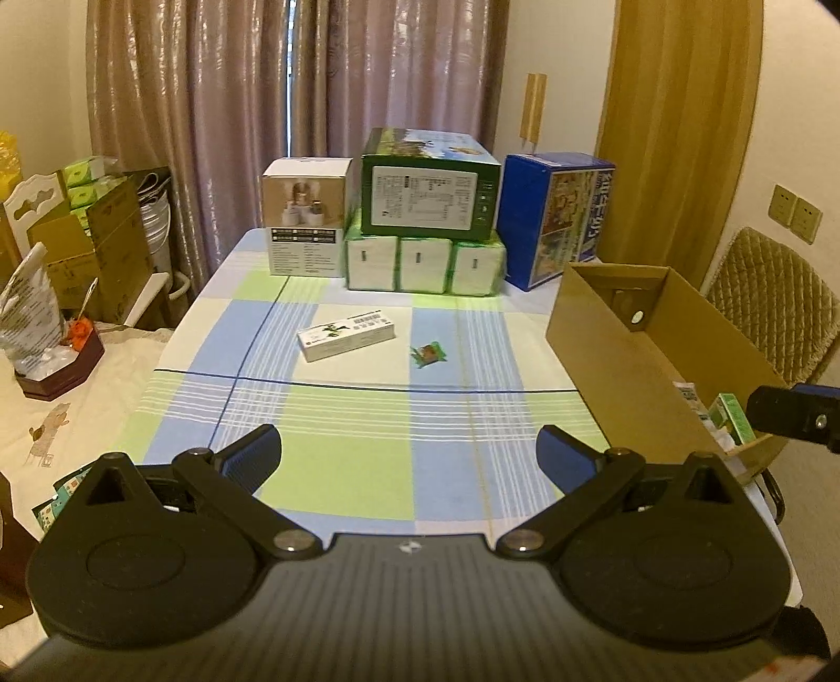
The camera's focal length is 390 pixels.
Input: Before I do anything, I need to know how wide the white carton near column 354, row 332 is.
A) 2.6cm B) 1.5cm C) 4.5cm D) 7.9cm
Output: C) 4.5cm
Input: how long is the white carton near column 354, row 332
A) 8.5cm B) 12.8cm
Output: B) 12.8cm
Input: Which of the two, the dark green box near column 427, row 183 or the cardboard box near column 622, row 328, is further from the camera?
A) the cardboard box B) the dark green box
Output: B) the dark green box
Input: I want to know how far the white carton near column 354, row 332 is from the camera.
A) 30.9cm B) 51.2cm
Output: B) 51.2cm
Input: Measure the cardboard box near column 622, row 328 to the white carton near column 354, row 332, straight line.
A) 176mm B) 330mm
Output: B) 330mm
